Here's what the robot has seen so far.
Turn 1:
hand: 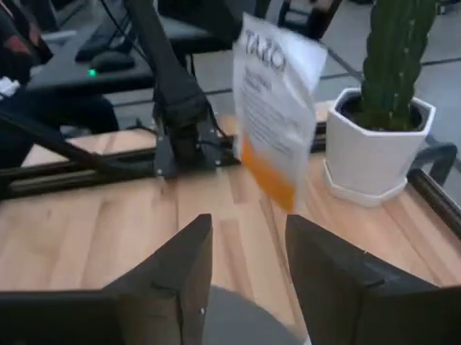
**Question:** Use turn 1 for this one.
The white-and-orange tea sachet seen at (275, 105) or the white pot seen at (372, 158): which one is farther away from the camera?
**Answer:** white pot

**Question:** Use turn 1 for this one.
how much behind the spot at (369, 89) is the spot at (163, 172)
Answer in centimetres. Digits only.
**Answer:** 14.1

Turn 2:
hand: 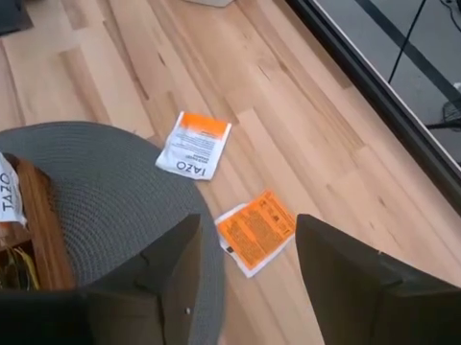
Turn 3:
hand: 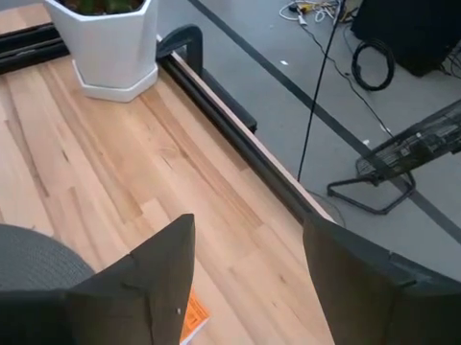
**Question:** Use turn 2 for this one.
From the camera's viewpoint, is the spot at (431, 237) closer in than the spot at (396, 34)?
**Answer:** yes

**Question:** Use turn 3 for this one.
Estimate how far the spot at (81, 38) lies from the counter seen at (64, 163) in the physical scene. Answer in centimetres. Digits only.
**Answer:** 16.0

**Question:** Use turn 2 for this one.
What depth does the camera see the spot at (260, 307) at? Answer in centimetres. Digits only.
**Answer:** 29.2

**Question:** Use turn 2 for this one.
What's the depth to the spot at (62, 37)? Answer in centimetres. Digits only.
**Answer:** 42.0

